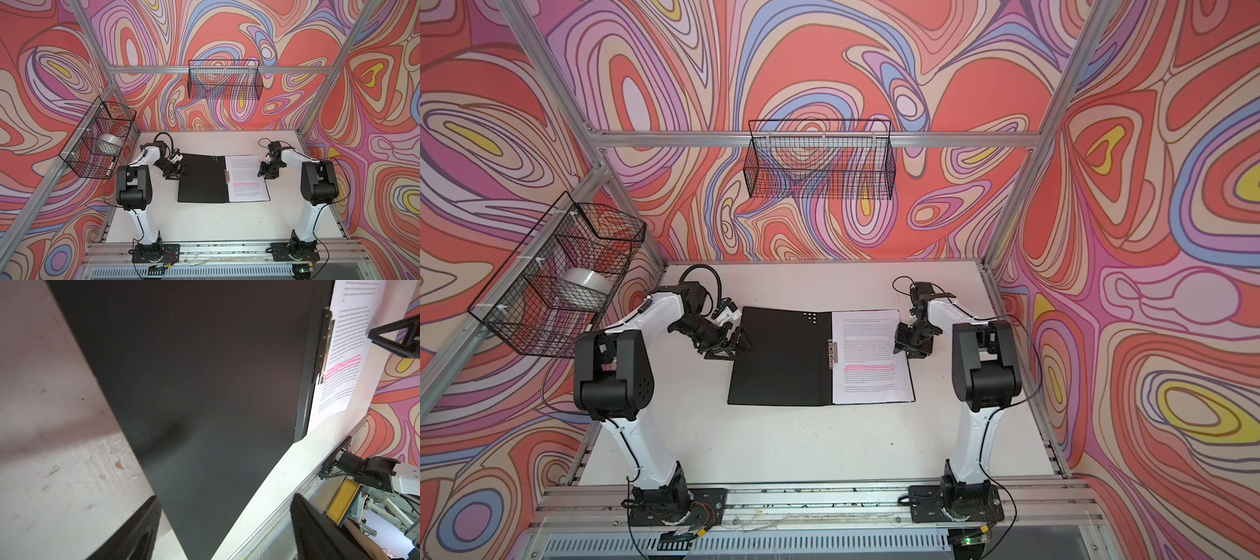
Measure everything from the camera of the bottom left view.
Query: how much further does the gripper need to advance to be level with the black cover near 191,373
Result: 4.7 centimetres.
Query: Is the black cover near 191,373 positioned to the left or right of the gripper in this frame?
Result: Left.
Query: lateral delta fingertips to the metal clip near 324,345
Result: Right 15.1 centimetres.
